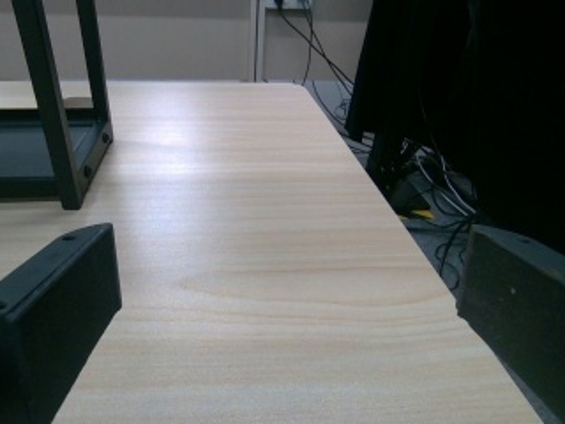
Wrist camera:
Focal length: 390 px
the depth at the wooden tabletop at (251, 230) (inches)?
That's 5.6 inches.

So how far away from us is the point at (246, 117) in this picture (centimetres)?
Maybe 24.2 centimetres.

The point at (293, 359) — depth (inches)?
Looks like 3.8 inches.

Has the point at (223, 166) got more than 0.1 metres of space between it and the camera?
yes

